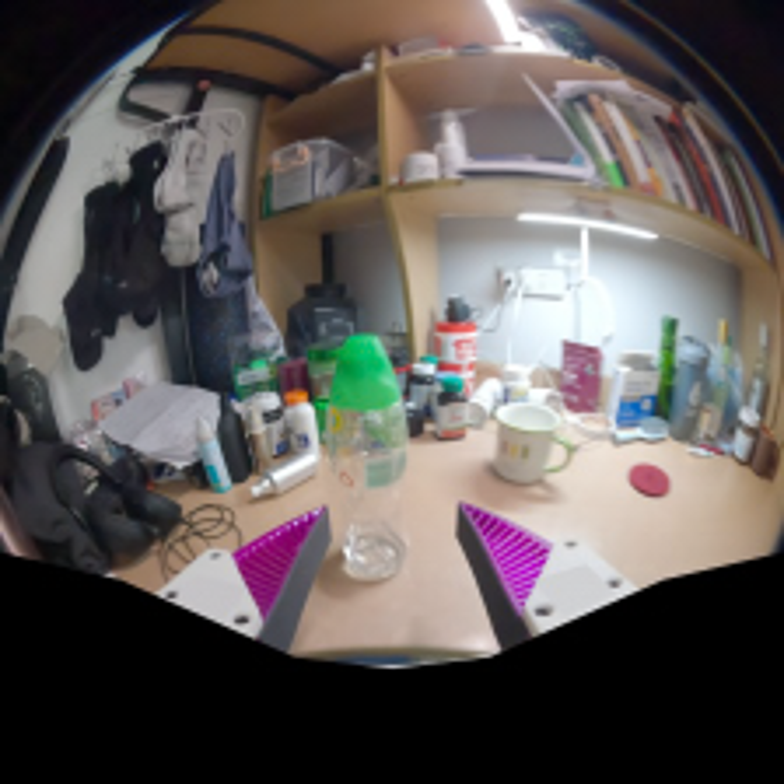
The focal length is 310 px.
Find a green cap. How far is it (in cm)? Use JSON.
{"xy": [365, 376], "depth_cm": 21.7}
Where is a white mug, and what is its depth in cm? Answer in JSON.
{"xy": [530, 442], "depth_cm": 37.5}
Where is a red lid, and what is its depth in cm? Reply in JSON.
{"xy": [645, 481], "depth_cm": 34.0}
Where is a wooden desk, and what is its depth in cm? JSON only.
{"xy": [596, 512], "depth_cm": 31.3}
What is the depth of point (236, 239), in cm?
49.1
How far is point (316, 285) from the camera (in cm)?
68.2
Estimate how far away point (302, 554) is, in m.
0.107
